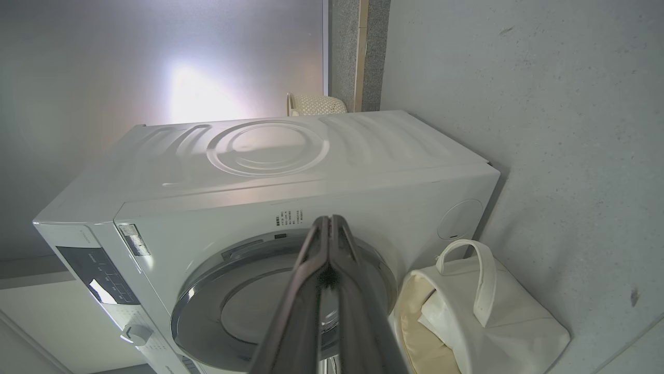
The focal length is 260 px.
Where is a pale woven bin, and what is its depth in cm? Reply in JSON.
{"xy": [303, 104], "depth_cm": 93.9}
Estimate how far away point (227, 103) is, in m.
1.12
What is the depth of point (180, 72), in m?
1.03
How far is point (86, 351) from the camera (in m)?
1.51
